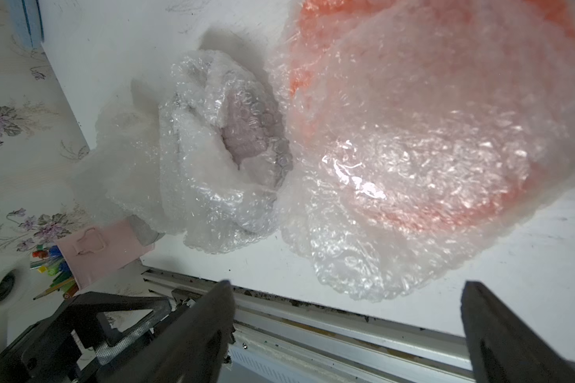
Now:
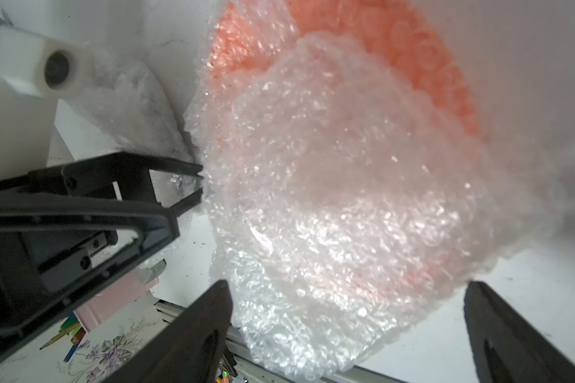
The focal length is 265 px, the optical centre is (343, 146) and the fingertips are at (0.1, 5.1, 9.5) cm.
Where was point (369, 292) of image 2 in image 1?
[444, 219]
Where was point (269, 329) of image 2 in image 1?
[338, 253]
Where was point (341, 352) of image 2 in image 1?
[406, 277]
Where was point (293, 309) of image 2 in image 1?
[365, 235]
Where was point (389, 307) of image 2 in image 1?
[463, 233]
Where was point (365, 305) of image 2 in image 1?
[434, 234]
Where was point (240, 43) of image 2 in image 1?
out of view
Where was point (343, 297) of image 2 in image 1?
[413, 224]
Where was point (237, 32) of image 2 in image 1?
out of view
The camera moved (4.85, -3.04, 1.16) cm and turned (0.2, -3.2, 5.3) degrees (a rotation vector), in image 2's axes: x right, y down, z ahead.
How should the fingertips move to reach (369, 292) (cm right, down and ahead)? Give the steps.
Same point in image 1: (444, 219)
Lens distortion: small
With the camera's turn undone = (444, 219) rotated by (-0.2, 3.2, -5.3) degrees = (468, 211)
Disparity in x = 468 − 369 = 99 px
Pixels from centre = 468 − 343 = 125 px
Depth = (focal length × move right − pixels from centre × move ahead) ÷ disparity = (265 × 4.85 − 125 × 1.16) ÷ 99 = (1285.25 − 145) ÷ 99 = 1140.25 ÷ 99 = 11.5 cm
Right of the camera ≈ 1.1 cm
Down from the camera ≈ 5.9 cm
Offset = (right, down, depth) − fingertips = (1.1, 5.9, 11.5) − (0.1, 5.1, 9.5) = (1.0, 0.8, 2.0) cm
Between the fingers? maybe
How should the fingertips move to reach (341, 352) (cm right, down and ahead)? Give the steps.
Same point in image 1: (406, 277)
Lens distortion: small
With the camera's turn undone = (406, 277) rotated by (-0.2, 3.2, -5.3) degrees = (434, 273)
Disparity in x = 434 − 341 = 93 px
Pixels from centre = 434 − 343 = 91 px
Depth = (focal length × move right − pixels from centre × move ahead) ÷ disparity = (265 × 4.85 − 91 × 1.16) ÷ 93 = (1285.25 − 105.56) ÷ 93 = 1179.69 ÷ 93 = 12.7 cm
Right of the camera ≈ -0.1 cm
Down from the camera ≈ 9.2 cm
Offset = (right, down, depth) − fingertips = (-0.1, 9.2, 12.7) − (0.1, 5.1, 9.5) = (-0.2, 4.1, 3.2) cm
Between the fingers? no
